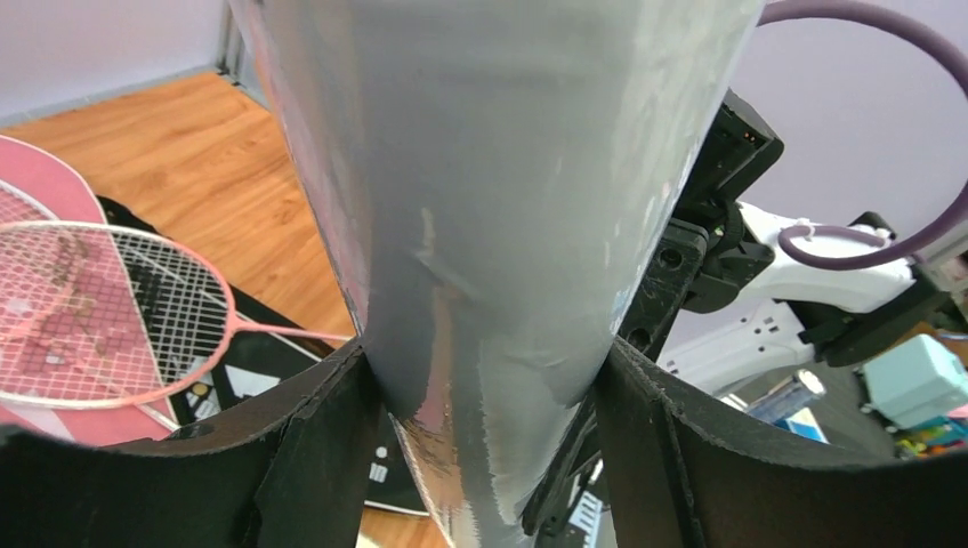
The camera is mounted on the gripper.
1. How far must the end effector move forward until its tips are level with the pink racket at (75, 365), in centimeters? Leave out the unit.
12.1
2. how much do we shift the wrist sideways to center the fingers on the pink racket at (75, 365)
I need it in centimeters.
35.3 to the left
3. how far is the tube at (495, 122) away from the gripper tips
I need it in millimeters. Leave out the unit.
101
